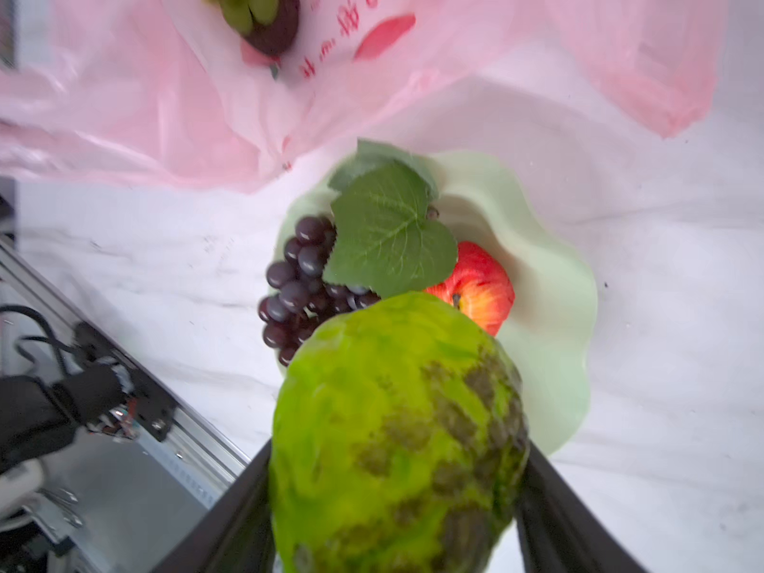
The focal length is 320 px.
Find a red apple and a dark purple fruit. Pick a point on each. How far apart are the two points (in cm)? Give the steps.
Red apple: pixel (482, 290), depth ≈ 18.4 cm
Dark purple fruit: pixel (269, 27), depth ≈ 23.7 cm
Difference in the image plane ≈ 22.9 cm
Depth difference = 23.7 − 18.4 = 5.3 cm
Straight-line distance = √(difference in the image plane² + depth difference²) = √(22.9² + 5.3²) = 23.5 cm
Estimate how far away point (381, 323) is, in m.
0.08
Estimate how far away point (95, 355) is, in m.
0.45
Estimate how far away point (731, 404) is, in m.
0.21
